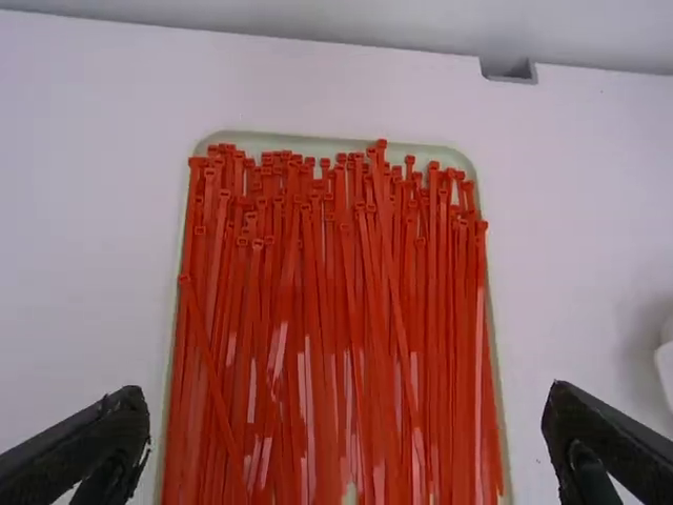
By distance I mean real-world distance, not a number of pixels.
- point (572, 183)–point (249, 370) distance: 36 cm
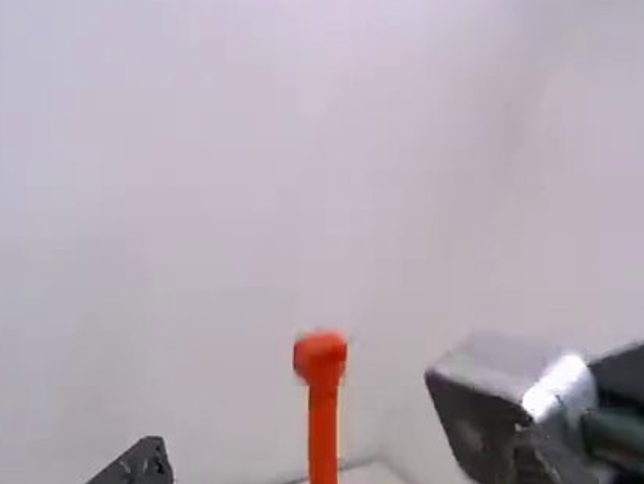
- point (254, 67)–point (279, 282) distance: 26 cm
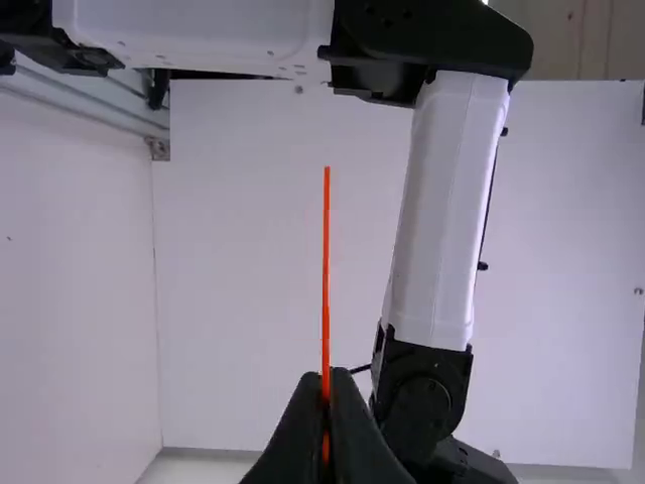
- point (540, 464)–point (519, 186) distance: 58 cm
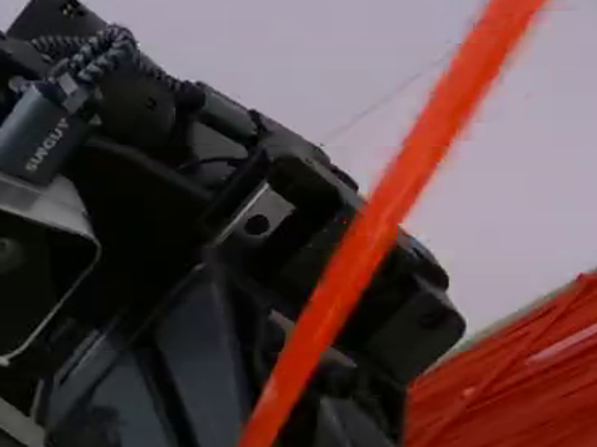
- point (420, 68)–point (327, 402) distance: 79 cm
